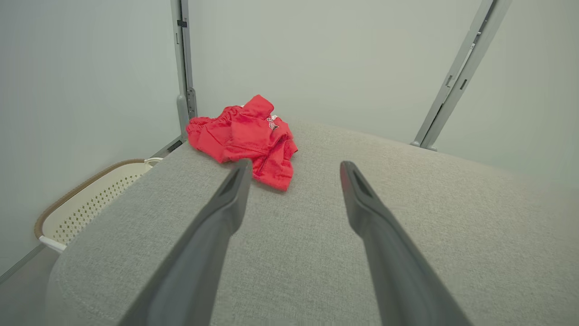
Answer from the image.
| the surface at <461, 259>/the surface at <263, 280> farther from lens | The surface at <461, 259>. |
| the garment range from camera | 363 millimeters. |
